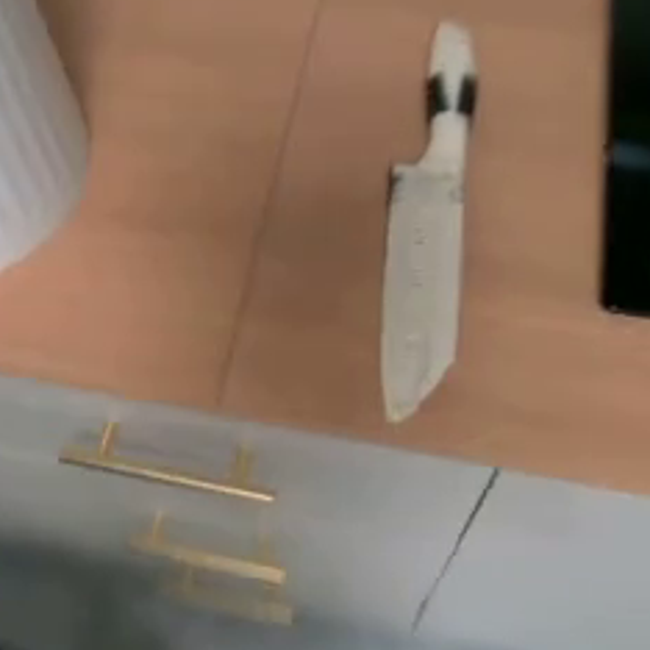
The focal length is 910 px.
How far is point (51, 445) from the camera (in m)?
0.700
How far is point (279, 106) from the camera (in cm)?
58.6
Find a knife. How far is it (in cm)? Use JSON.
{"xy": [420, 273], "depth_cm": 50.6}
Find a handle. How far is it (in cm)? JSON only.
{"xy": [95, 459], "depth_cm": 61.6}
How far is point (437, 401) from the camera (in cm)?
48.2
